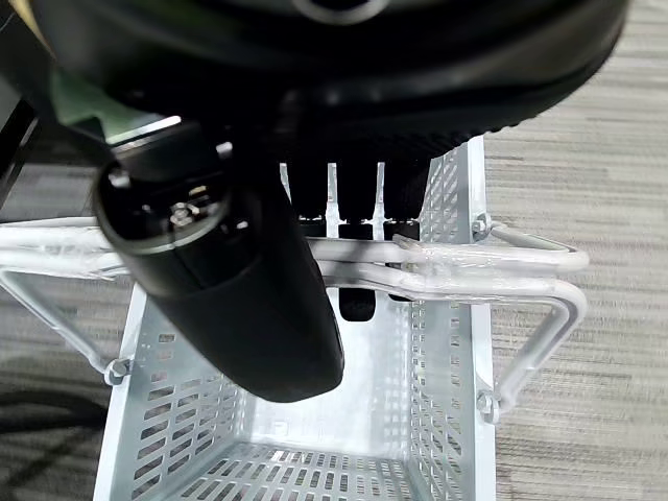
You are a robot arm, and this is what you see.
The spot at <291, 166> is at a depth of 8.0 cm.
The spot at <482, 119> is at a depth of 6.3 cm.
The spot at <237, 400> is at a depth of 37.5 cm.
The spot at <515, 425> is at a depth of 56.3 cm.
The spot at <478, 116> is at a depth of 6.2 cm.
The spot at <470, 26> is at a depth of 4.8 cm.
